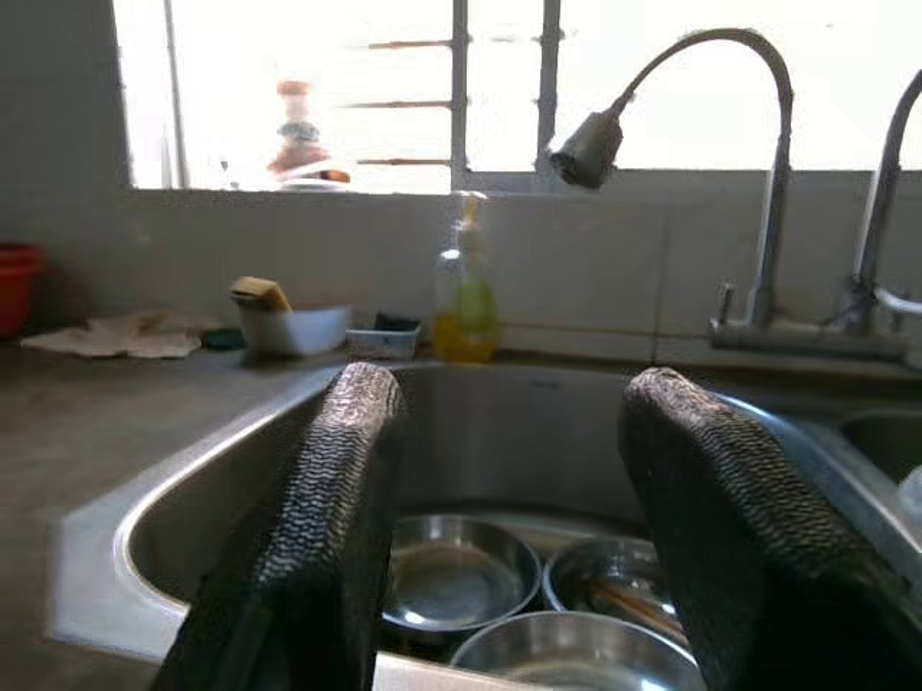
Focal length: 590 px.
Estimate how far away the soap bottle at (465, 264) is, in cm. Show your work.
Real size ≈ 18.7 cm
Edges: (465, 193), (465, 362)
Size in the image = 362 − 193 = 169 px
Distance from the camera = focal length × real size / size in the image = 590 × 18.7 / 169 = 65.3 cm
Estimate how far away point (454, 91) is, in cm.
75.6
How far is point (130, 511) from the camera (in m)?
0.322
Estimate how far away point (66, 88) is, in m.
0.824
